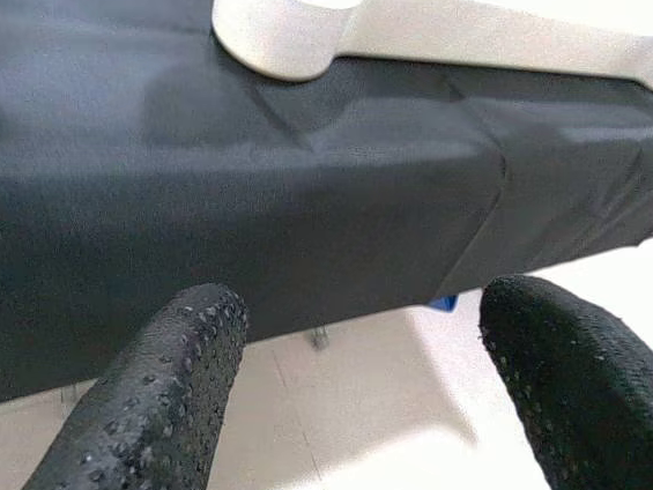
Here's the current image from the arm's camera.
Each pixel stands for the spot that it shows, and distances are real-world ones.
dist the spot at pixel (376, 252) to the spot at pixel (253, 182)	9.0 cm
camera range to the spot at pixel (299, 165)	20.5 cm
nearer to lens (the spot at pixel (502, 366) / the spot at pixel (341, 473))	The spot at pixel (502, 366)
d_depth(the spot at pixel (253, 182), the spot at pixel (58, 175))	3.9 cm
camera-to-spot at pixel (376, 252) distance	26.0 cm
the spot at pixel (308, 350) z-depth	93.8 cm
